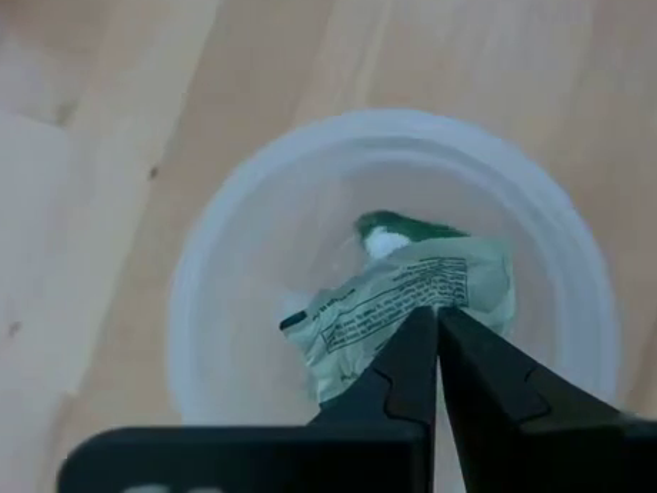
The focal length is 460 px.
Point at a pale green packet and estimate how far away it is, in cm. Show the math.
Pixel: (449, 272)
Edge pixels: (300, 348), (511, 270)
Size in pixels = √((511 - 300)² + (348 - 270)²) = 225 px
Actual size ≈ 5.9 cm
Distance = focal length × actual size / size in pixels = 460 × 5.9 / 225 = 12.1 cm
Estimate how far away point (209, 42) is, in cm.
18.4
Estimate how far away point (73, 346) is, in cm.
18.0
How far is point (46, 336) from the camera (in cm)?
18.2
